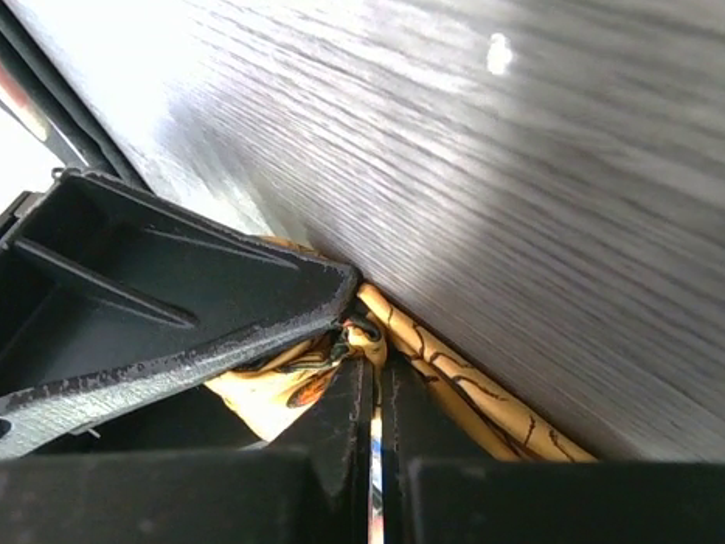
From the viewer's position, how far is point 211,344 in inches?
5.34

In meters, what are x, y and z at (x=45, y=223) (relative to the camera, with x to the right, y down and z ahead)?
(-0.079, -0.012, 0.157)

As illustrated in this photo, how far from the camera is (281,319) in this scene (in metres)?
0.137

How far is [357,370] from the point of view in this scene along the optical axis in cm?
12.5

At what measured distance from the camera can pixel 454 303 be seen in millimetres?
104

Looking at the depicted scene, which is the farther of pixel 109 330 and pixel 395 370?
pixel 109 330

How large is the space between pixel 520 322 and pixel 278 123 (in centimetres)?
5.4

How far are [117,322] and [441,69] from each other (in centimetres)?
11.7

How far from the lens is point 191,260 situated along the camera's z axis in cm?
15.6

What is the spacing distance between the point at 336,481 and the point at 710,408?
4.3cm

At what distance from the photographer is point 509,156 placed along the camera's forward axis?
0.202 ft

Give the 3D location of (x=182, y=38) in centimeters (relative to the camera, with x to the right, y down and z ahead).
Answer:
(-3.4, -4.4, 11.7)

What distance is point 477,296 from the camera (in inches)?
3.69

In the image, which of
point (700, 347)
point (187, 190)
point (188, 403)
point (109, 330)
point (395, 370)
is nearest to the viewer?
point (700, 347)

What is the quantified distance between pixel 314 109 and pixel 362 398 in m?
0.052

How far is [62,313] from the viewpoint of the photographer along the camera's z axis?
0.513ft

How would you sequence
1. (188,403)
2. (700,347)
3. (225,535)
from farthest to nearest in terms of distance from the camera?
(188,403)
(700,347)
(225,535)

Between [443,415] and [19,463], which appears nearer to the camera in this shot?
[19,463]

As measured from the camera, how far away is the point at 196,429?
0.549 feet

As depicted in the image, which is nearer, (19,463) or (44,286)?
(19,463)

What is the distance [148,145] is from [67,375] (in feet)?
0.394

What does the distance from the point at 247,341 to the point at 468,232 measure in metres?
0.069

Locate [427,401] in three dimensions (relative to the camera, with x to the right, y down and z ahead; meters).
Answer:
(0.011, 0.022, 0.104)
